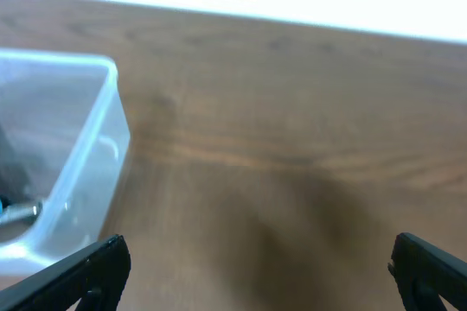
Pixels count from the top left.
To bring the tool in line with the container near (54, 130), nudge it left.
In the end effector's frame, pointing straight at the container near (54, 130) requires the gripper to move down.
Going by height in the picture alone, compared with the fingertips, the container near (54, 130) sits higher.
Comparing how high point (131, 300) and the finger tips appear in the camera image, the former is lower.
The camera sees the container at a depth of 330 mm.
